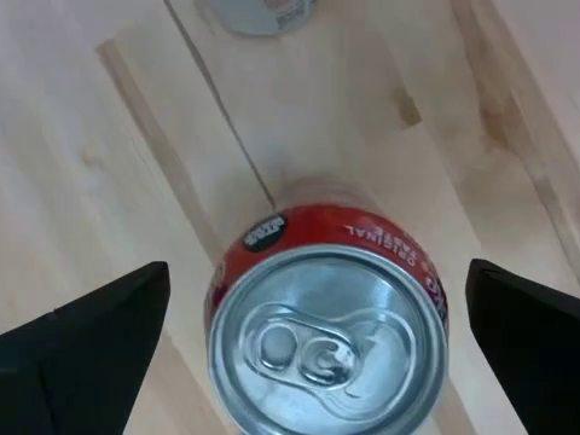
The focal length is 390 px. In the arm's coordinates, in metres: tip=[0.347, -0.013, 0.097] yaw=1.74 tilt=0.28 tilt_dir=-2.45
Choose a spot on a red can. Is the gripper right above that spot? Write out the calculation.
Red can: pixel (324, 344)
Spot straight below the gripper: (322, 283)
Offset right in the picture ≈ 0.002 m
Offset up in the picture ≈ -0.008 m
Picture right, in the arm's axes = (cos(yaw), sin(yaw)) = (cos(1.74), sin(1.74)) = (-0.168, 0.986)
Picture up, in the arm's axes = (-sin(yaw), cos(yaw)) = (-0.986, -0.168)
Move = offset right × picture right + offset up × picture up = 0.002 × (-0.168, 0.986) + (-0.008) × (-0.986, -0.168) = (0.008, 0.003) m
Goal = tip + move = (0.347, -0.013) + (0.008, 0.003) = (0.355, -0.010) m
Length of the move = √(0.008² + 0.003²) = 0.009 m
Lined up (within 0.02 m)? 0.009 < 0.02, so yes
